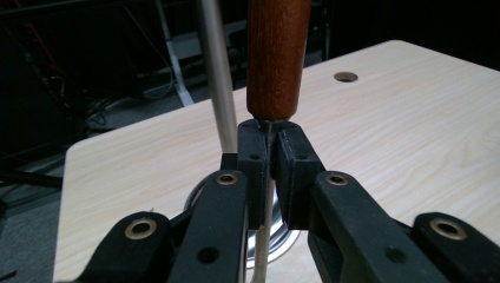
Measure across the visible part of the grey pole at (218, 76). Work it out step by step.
Real span ≈ 1.7 cm
Endpoints: (208, 78), (230, 74)
Span in pixels = √((230 − 208)² + (78 − 74)²) = 22 px
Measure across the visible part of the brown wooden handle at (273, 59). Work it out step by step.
Real span ≈ 1.9 cm
Endpoints: (249, 59), (303, 60)
Span in pixels = √((303 − 249)² + (60 − 59)²) = 54 px
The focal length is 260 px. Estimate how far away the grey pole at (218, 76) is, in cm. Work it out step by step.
Depth = focal length × real span ÷ span in pixels = 260 × 1.7 ÷ 22 = 20.1 cm
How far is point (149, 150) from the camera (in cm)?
42.0
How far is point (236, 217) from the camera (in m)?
0.06
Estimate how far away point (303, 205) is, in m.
0.09
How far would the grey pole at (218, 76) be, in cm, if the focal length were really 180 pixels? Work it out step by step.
Depth = focal length × real span ÷ span in pixels = 180 × 1.7 ÷ 22 = 13.9 cm
